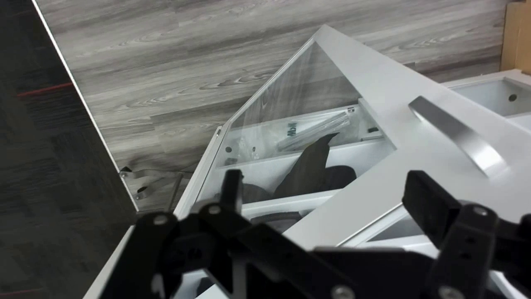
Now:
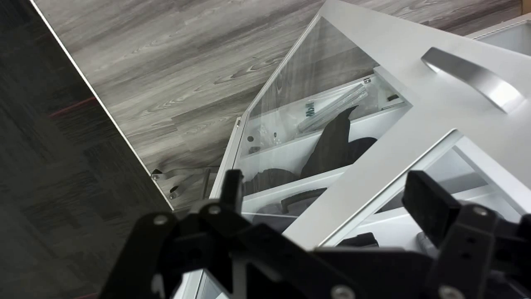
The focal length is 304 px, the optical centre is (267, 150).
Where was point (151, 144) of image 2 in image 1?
[125, 140]
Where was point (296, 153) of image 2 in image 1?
[273, 171]
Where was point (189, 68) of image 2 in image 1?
[176, 69]
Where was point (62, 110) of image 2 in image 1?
[34, 91]
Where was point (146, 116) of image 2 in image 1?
[124, 111]
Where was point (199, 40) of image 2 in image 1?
[191, 43]
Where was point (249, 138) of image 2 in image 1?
[228, 149]
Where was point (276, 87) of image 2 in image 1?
[261, 102]
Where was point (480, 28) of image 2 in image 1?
[460, 76]
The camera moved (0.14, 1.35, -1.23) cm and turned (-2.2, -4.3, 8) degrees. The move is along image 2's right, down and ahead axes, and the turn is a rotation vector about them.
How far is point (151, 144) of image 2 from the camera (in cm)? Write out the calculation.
In image 1: (125, 140)
Lens distortion: small
With the camera's turn undone = (125, 140) rotated by (2.2, 4.3, -8) degrees = (151, 147)
Parallax in y = 147 - 144 = 3 px, too small to triangulate
Depth ≈ 160.2 cm
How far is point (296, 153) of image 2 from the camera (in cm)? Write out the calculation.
In image 1: (273, 171)
Lens distortion: small
With the camera's turn undone = (273, 171) rotated by (2.2, 4.3, -8) degrees = (298, 157)
Parallax in y = 157 - 153 = 4 px, too small to triangulate
Depth ≈ 107.7 cm
